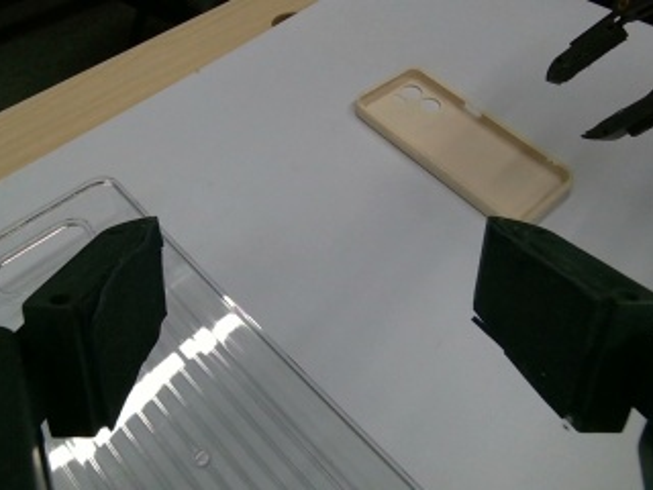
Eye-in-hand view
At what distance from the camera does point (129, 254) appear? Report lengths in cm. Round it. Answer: About 8cm
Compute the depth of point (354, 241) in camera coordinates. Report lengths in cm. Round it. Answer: About 30cm
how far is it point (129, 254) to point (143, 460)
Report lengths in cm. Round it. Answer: About 18cm
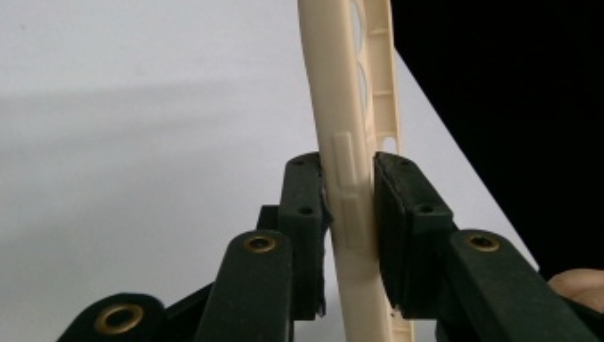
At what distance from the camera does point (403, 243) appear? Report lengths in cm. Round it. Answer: About 8cm
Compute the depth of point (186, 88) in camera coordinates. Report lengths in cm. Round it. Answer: About 29cm
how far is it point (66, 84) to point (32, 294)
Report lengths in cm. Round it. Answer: About 12cm
